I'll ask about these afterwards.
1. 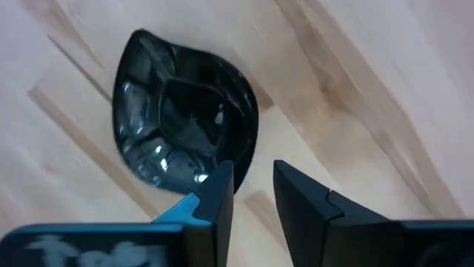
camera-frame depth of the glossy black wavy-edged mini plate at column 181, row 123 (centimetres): 15
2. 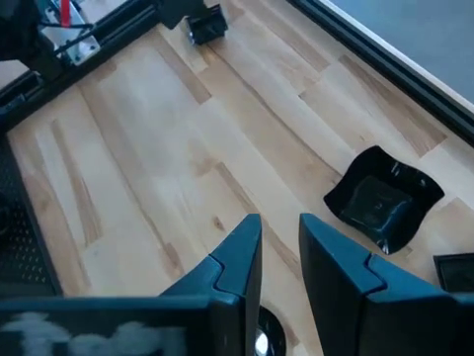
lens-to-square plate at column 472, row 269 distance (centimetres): 28
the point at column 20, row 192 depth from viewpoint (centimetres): 50
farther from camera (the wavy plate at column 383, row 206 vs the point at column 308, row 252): wavy plate at column 383, row 206
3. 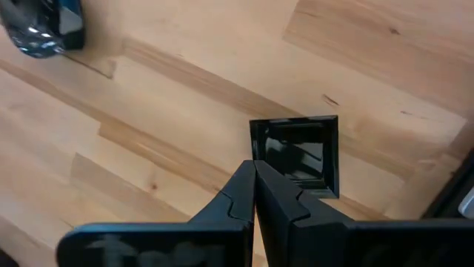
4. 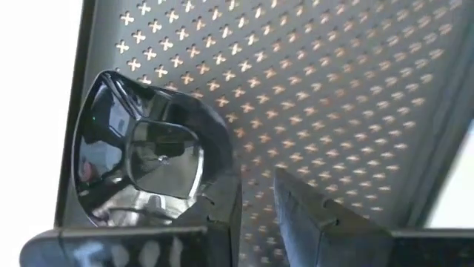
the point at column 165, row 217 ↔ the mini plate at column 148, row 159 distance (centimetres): 4
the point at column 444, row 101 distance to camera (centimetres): 16
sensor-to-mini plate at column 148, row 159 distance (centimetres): 15
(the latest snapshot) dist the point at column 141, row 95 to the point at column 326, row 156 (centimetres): 13
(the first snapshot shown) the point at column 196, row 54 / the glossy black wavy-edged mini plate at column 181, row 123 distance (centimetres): 4
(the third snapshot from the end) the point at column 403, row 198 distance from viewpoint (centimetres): 33
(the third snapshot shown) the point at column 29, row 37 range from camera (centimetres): 20
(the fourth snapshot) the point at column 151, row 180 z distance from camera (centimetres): 15
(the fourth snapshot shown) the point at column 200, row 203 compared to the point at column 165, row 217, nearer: point at column 200, row 203
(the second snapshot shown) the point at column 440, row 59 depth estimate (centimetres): 128
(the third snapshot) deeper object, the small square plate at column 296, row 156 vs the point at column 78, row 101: point at column 78, row 101
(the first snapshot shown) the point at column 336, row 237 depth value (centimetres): 6
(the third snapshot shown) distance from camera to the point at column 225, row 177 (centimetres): 21
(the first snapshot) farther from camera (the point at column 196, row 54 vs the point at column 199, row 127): point at column 199, row 127
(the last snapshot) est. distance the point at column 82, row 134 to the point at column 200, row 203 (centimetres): 11
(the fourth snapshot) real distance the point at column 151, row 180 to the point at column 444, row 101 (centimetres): 20
